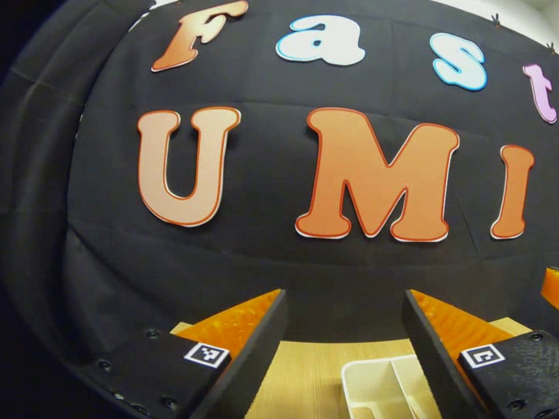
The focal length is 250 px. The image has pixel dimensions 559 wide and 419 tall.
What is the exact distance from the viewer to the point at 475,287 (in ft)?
1.674

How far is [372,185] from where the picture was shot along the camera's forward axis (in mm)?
507

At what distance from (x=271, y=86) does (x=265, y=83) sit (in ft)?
0.059

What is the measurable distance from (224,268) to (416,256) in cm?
48.0

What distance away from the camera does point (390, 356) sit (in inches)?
20.39

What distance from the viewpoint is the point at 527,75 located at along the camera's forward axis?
376 mm

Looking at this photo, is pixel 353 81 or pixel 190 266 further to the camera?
pixel 190 266

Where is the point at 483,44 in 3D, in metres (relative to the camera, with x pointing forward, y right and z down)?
(0.394, 0.604, -0.606)

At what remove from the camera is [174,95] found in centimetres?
56.1

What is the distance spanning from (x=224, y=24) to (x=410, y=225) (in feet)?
2.696

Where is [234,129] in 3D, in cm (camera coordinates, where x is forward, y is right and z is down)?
(54.2, -11.4, -20.8)

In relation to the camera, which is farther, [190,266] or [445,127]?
[190,266]

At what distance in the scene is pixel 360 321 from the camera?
0.593 m

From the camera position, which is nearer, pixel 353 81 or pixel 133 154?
pixel 353 81

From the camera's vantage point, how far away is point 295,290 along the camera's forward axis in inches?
23.16

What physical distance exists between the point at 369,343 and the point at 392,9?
116.0cm

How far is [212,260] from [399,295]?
0.492 meters

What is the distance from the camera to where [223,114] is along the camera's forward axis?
1.775 ft

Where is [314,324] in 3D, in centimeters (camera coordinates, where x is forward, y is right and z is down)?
(61.3, 7.5, 36.5)

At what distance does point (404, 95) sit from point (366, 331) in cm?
74.1

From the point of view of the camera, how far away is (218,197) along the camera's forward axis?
1.866 ft
